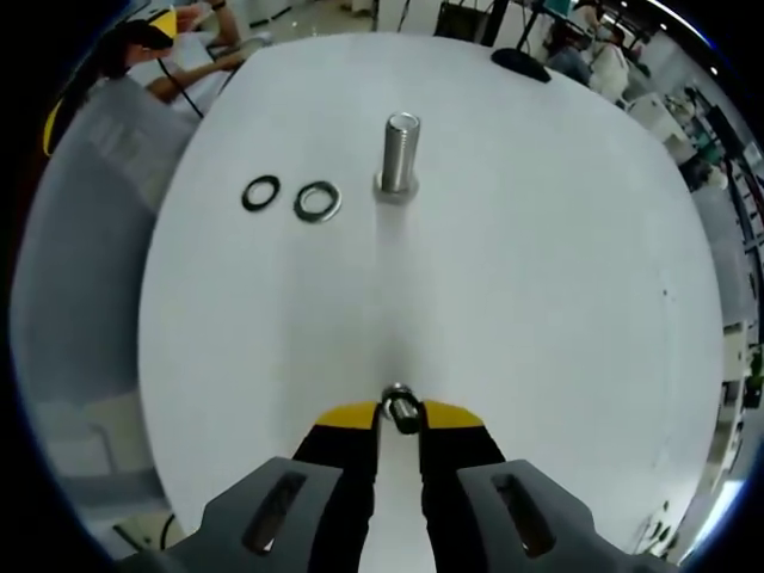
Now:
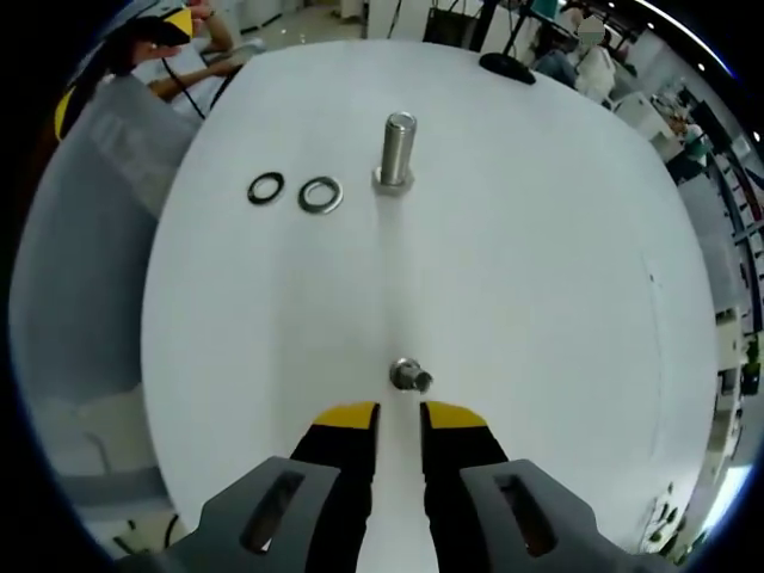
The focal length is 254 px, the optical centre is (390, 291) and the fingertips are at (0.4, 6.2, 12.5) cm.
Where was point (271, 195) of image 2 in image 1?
[266, 201]
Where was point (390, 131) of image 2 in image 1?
[391, 134]
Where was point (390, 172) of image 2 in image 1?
[393, 178]
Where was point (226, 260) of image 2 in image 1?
[220, 270]
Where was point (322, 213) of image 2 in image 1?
[320, 220]
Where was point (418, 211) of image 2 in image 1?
[422, 218]
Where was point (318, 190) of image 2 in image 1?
[315, 196]
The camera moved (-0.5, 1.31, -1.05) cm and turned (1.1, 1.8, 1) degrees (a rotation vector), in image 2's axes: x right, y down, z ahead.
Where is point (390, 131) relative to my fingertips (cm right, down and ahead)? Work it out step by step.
Match in image 1: (391, 134)
Lens distortion: noticeable, but triangulation still works here
With the camera's turn undone = (391, 134) rotated by (-1.1, -1.8, -1) degrees = (380, 141)
Disparity in x = 380 − 390 = -10 px
Pixels from centre = 380 − 390 = -10 px
Depth = (focal length × move right − pixels from centre × move ahead) ÷ disparity = (254 × (-0.5) − (-10) × (-1.05)) ÷ (-10) = (-127 − 10.5) ÷ (-10) = -137.5 ÷ (-10) = 13.8 cm
Right of the camera ≈ 0.0 cm
Down from the camera ≈ -10.1 cm
From the fingertips = (right, down, depth) − fingertips = (0.0, -10.1, 13.8) − (0.4, 6.2, 12.5) = (-0.4, -16.3, 1.3) cm
Is that point where the fingertips would close? no
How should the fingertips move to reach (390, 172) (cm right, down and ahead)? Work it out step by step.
Match in image 1: (393, 178)
Lens distortion: too large to triangulate
Depth ≈ 16.8 cm
Right of the camera ≈ 0.0 cm
Down from the camera ≈ -8.5 cm
From the fingertips = (right, down, depth) − fingertips = (0.0, -8.5, 16.8) − (0.4, 6.2, 12.5) = (-0.4, -14.7, 4.3) cm
Is that point where the fingertips would close? no
